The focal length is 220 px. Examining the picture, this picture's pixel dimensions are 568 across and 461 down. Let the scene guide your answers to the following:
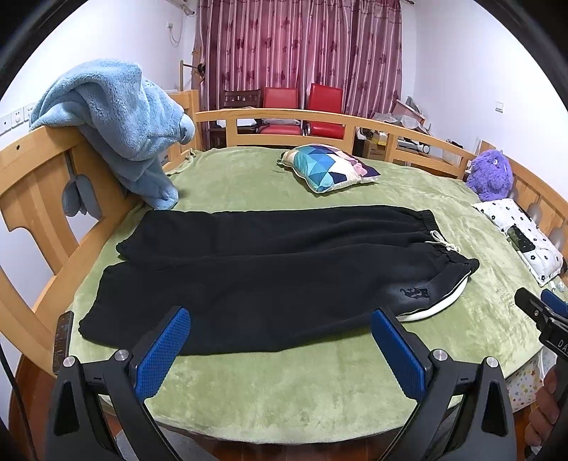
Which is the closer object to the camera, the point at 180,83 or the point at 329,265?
the point at 329,265

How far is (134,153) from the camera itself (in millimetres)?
411

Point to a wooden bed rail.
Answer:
(43, 170)

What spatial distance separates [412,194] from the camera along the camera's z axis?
85.5 cm

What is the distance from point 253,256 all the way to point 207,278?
0.105m

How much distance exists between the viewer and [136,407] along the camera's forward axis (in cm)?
4.2

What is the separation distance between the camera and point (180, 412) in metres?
0.223

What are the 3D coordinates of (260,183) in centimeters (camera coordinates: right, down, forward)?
(-7.8, -24.1, 81.2)

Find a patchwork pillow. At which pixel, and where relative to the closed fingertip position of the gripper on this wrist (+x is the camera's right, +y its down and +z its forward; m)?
(330, 167), offset (0.187, -0.334, 0.639)

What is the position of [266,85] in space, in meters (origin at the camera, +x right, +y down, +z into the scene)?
(-0.153, -1.759, 1.902)

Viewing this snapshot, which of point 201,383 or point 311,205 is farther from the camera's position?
point 311,205

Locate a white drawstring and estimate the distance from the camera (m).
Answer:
[444,243], 0.530 m

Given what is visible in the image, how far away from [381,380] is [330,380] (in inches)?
3.41

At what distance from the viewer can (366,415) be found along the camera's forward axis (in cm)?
23.7

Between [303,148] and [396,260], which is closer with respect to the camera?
[396,260]

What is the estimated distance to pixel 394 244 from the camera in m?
0.518

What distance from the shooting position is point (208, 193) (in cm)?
74.2

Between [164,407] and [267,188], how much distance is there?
2.377ft

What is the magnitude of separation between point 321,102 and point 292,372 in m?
2.353

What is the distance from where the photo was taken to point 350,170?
798 mm

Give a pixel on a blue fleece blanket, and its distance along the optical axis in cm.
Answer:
(117,121), 32.7 cm
